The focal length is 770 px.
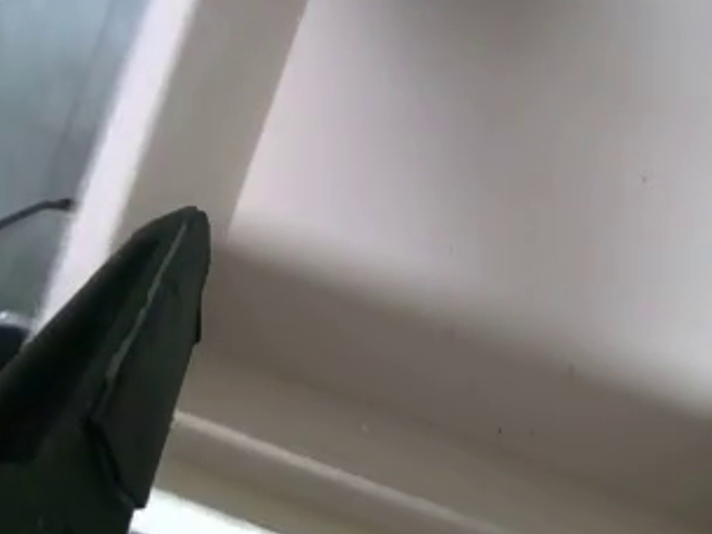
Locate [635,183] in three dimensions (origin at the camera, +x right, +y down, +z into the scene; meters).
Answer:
(0.155, -0.046, 0.407)

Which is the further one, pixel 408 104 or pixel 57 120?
pixel 57 120

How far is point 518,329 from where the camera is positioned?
0.424 meters

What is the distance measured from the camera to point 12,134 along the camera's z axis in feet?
2.828

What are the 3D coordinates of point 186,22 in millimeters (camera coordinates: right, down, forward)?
(-52, -76, 243)

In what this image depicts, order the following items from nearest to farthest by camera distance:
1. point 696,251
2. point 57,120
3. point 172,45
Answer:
point 172,45 < point 696,251 < point 57,120

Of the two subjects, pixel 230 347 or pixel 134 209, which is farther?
pixel 230 347

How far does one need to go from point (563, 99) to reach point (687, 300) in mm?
131

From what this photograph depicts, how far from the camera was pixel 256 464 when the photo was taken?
0.967 feet

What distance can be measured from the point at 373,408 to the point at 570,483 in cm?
11.2

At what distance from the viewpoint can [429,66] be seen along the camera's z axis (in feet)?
1.387

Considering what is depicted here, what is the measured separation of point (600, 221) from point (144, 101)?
263mm

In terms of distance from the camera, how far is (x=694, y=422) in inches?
15.85

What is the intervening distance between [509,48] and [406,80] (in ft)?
0.197

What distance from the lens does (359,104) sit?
432 millimetres

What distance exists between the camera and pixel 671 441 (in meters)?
0.405

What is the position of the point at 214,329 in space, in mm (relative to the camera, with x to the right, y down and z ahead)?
(-80, 36, 456)

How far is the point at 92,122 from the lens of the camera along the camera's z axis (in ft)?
2.801

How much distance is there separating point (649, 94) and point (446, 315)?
16.6 cm

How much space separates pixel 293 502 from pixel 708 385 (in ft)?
0.801

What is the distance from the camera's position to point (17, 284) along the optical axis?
2.104 ft

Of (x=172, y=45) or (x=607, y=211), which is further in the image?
(x=607, y=211)

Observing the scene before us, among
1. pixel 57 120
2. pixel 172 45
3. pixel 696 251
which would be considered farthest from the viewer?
pixel 57 120
